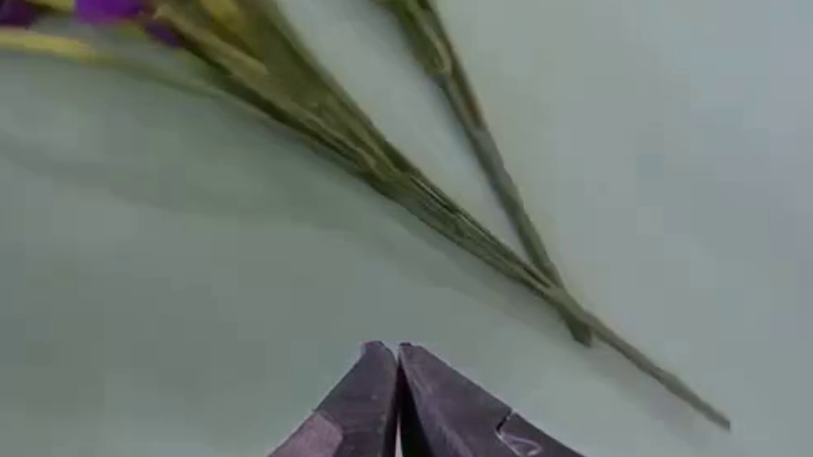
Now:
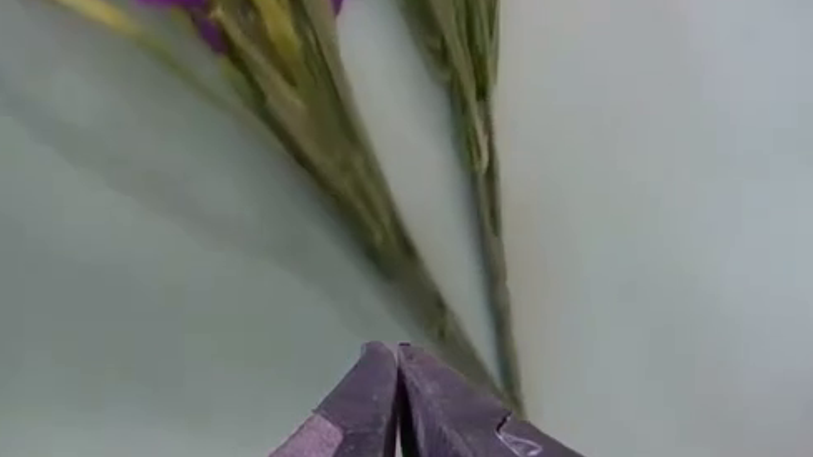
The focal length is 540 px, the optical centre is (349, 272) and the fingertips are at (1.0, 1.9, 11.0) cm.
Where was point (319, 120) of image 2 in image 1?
[284, 76]
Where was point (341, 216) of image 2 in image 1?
[331, 155]
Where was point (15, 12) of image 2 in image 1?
out of view
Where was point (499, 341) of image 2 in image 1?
[517, 223]
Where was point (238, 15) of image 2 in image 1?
[179, 7]
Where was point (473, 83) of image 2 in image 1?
out of view
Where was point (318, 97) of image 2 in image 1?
[276, 56]
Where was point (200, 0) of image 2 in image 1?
[141, 5]
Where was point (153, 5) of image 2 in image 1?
[103, 24]
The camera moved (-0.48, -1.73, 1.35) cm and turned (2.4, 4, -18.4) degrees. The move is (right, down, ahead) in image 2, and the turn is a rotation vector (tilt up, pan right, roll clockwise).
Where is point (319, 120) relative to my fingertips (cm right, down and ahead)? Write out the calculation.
Match in image 1: (284, 76)
Lens distortion: small
Without the rotation = (284, 76) rotated by (-2.4, -4, 18.4) degrees = (309, 83)
Disparity in y = 83 - 120 = -37 px
Pixels from centre = 83 - 272 = -189 px
Depth = (focal length × move down - pixels from centre × move ahead) / disparity = (540 × (-1.73) - (-189) × 1.35) / (-37) = (-934.2 - (-255.15)) / (-37) = -679.05 / (-37) = 18.4 cm
Right of the camera = (x - centre x) × depth / focal length = (319 - 349) × 18.4 / 540 = -1.0 cm
Down from the camera = (y - centre y) × depth / focal length = (120 - 272) × 18.4 / 540 = -5.2 cm
Offset = (right, down, depth) - fingertips = (-1.0, -5.2, 18.4) - (1.0, 1.9, 11.0) = (-2.0, -7.1, 7.4) cm
Between the fingers? no
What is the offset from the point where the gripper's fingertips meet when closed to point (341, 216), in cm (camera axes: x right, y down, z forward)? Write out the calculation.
Match in image 1: (331, 155)
Lens distortion: small
Without the rotation = (331, 155) rotated by (-2.4, -4, 18.4) degrees = (328, 172)
Disparity in y = 172 - 216 = -44 px
Pixels from centre = 172 - 272 = -100 px
Depth = (focal length × move down - pixels from centre × move ahead) / disparity = (540 × (-1.73) - (-100) × 1.35) / (-44) = (-934.2 - (-135)) / (-44) = -799.2 / (-44) = 18.2 cm
Right of the camera = (x - centre x) × depth / focal length = (341 - 349) × 18.2 / 540 = -0.3 cm
Down from the camera = (y - centre y) × depth / focal length = (216 - 272) × 18.2 / 540 = -1.9 cm
Offset = (right, down, depth) - fingertips = (-0.3, -1.9, 18.2) - (1.0, 1.9, 11.0) = (-1.3, -3.8, 7.2) cm
Between the fingers? no
